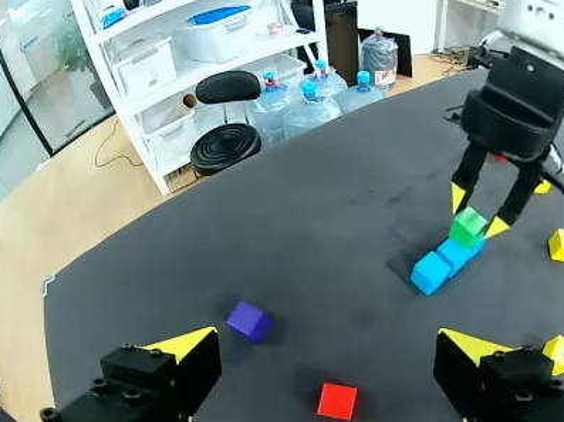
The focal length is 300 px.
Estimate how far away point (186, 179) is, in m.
1.554
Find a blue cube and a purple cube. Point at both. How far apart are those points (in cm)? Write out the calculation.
Blue cube: pixel (431, 273), depth ≈ 29.6 cm
Purple cube: pixel (247, 320), depth ≈ 27.8 cm
Difference across the image ≈ 19.2 cm
Depth difference = 29.6 - 27.8 = 1.8 cm
Straight-line distance = √(difference across the image² + depth difference²) = √(19.2² + 1.8²) = 19.3 cm
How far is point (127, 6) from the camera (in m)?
0.860
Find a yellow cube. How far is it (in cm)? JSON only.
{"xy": [563, 245], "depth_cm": 29.5}
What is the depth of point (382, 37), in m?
1.747
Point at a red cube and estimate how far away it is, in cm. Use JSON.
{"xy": [335, 402], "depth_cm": 22.5}
